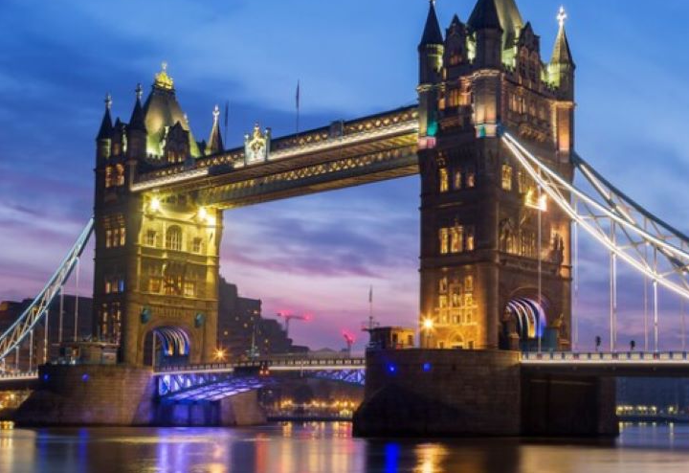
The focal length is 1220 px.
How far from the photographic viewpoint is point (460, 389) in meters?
77.6

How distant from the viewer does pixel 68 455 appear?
58.0 metres

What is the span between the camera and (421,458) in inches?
2169

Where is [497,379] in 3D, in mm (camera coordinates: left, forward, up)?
(-9869, 78490, -9252)

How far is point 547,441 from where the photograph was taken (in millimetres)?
75281

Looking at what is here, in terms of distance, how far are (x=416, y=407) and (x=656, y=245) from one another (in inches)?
745

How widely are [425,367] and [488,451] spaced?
17484 millimetres

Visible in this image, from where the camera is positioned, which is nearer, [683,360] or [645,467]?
[645,467]

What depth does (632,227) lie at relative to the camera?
259 feet

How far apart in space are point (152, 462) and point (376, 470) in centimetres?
1050

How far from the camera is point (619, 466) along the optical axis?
52851 millimetres

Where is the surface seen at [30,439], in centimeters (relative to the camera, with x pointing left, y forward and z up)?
(2016, 7805, -1305)

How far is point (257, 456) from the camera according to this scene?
59.7 metres

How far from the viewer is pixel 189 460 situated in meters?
54.5

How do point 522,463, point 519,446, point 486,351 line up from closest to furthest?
point 522,463 → point 519,446 → point 486,351

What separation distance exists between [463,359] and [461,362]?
0.23 m

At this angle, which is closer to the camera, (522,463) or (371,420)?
(522,463)

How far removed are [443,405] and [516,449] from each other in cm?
1406

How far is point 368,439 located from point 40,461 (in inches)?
1162

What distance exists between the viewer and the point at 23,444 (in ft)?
232

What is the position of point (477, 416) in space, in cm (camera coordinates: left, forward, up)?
(-854, 7768, -1148)

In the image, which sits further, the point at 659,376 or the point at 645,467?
the point at 659,376

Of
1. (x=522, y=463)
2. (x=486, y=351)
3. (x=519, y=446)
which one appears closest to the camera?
(x=522, y=463)
